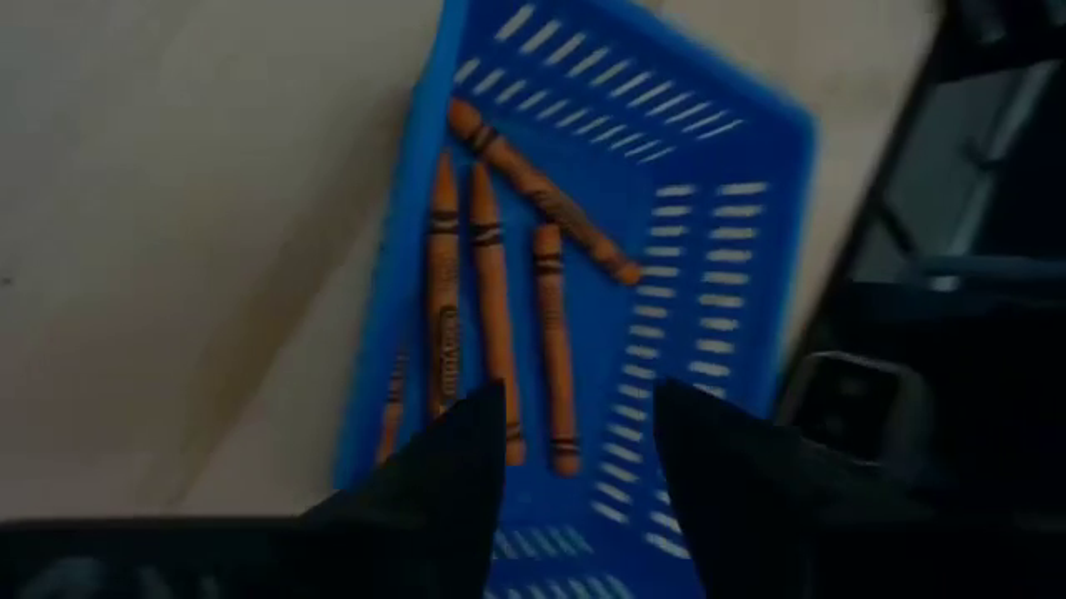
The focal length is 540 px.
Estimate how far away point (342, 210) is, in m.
0.142
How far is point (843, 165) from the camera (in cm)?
25.0
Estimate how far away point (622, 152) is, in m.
0.178
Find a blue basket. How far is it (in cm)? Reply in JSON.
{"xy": [675, 147], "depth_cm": 16.9}
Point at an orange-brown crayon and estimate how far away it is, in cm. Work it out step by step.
Location: (545, 240)
Endpoints: (545, 225), (567, 475)
Span in the image = √((567 − 545)² + (475 − 225)²) = 251 px
Physical span ≈ 8.4 cm
Depth = focal length × physical span ÷ span in the image = 540 × 8.4 ÷ 251 = 18.1 cm
